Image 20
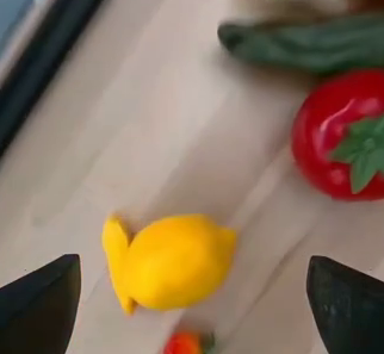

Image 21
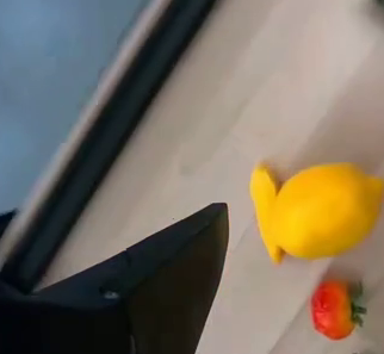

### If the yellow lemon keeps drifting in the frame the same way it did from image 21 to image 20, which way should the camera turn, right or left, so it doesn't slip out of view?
Left.

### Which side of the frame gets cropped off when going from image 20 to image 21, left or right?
Right.

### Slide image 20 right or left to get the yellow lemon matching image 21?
Right.

